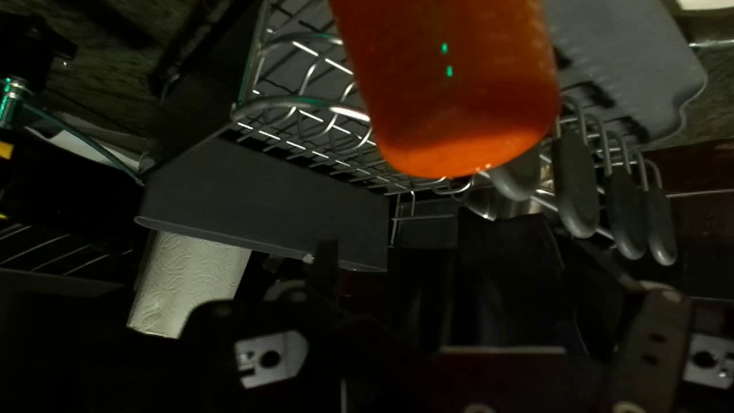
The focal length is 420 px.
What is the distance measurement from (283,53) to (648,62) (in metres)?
0.23

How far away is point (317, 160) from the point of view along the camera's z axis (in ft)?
1.55

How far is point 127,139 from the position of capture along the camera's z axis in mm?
681

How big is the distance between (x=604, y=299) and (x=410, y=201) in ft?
1.34

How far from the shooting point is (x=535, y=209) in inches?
13.03

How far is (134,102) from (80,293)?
33.1 centimetres

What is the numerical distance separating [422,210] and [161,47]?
1.066ft

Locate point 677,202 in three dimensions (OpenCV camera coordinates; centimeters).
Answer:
(27.3, -0.5, 37.4)

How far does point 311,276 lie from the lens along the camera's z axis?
5.02 inches

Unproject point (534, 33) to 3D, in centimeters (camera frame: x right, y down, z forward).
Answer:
(4.4, -4.7, 11.4)

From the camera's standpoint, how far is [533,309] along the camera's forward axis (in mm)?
357

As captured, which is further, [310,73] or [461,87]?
[310,73]

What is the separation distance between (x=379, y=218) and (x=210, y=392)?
46.6 centimetres

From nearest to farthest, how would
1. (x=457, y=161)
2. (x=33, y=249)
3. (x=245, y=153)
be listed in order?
(x=457, y=161), (x=33, y=249), (x=245, y=153)

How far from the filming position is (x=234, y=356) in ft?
0.30

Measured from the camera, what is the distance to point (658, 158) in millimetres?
395

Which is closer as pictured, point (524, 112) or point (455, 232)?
point (524, 112)

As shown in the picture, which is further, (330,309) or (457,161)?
(457,161)

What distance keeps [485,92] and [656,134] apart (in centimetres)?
28.5

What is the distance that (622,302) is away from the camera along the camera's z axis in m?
0.12

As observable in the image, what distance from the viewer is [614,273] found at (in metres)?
0.13

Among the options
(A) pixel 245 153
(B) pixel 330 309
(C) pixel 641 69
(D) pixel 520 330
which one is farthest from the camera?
(A) pixel 245 153

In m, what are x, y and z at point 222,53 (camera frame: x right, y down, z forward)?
(-0.085, -0.089, 0.242)
